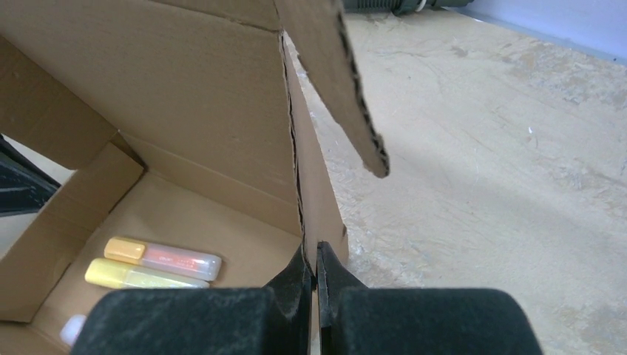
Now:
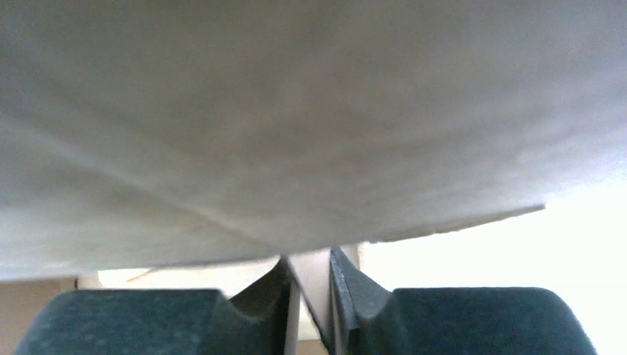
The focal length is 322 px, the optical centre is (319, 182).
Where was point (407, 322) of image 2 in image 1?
on the gripper
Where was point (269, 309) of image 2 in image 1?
on the gripper
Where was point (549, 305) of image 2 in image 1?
on the gripper
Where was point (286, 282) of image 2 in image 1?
on the gripper
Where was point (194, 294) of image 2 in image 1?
on the gripper
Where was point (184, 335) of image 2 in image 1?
on the gripper
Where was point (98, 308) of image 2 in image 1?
on the gripper
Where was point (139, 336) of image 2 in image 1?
on the gripper
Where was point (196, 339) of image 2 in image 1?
on the gripper
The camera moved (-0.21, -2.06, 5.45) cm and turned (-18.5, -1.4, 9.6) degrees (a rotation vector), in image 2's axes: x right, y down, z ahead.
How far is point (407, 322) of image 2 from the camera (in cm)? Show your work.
Match in image 1: it moves with the camera, so can't triangulate
Depth by eye ≈ 3.9 cm
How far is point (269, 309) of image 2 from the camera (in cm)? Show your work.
Match in image 1: it moves with the camera, so can't triangulate
Depth by eye ≈ 6.9 cm
